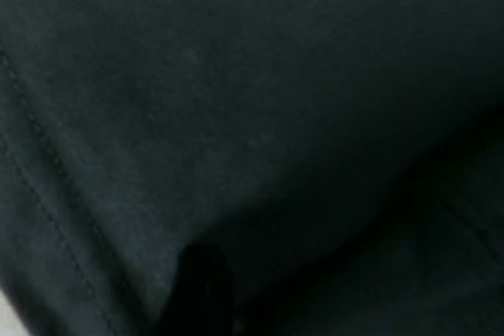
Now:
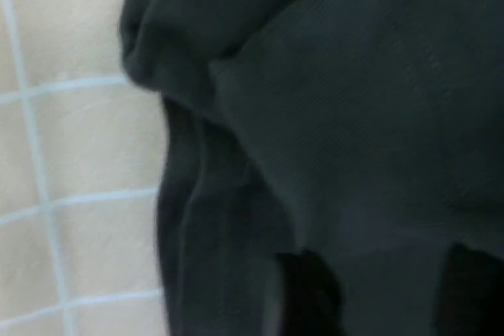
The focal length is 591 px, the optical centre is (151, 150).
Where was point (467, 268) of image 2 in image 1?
on the gripper
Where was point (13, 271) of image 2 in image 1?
out of view
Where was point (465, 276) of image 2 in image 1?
on the gripper
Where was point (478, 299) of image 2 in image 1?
on the gripper
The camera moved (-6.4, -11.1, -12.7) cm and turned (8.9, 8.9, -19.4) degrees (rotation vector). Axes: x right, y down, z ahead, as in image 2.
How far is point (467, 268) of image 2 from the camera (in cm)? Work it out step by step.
Same point in image 1: it moves with the camera, so can't triangulate
Depth ≈ 10.9 cm
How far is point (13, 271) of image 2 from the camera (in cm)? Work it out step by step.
Same point in image 1: out of view, so can't triangulate
Depth ≈ 19.6 cm
